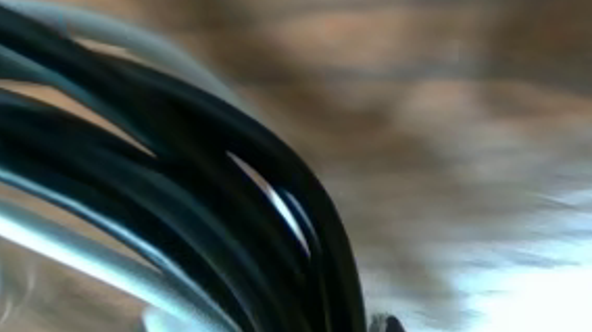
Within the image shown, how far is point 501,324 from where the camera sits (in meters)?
0.14

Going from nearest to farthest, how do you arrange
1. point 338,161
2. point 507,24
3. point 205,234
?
point 205,234 → point 507,24 → point 338,161

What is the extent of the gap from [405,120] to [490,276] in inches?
1.47

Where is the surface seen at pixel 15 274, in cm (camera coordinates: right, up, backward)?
(-9.2, -3.5, -22.5)

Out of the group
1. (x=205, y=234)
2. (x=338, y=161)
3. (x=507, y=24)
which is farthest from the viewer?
(x=338, y=161)

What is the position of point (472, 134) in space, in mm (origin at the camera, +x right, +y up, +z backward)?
(36, 6, -136)

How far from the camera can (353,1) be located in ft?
0.47

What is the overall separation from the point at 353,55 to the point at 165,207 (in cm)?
6.9

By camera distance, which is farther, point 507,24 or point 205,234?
point 507,24

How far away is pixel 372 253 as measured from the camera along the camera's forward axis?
0.15 m

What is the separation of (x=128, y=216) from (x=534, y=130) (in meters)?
0.08

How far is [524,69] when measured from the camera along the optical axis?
0.13m

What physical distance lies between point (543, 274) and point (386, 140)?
0.138ft

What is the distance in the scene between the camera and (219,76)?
6.46 inches

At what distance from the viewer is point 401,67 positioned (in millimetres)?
140

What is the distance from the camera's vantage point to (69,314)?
0.22m

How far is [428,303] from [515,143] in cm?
4.2

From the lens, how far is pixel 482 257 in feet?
0.46

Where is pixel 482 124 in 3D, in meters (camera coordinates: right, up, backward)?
(0.037, 0.008, -0.134)

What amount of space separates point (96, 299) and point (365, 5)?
124mm

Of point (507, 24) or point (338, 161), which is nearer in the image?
point (507, 24)

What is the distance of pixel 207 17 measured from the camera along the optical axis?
0.532 feet
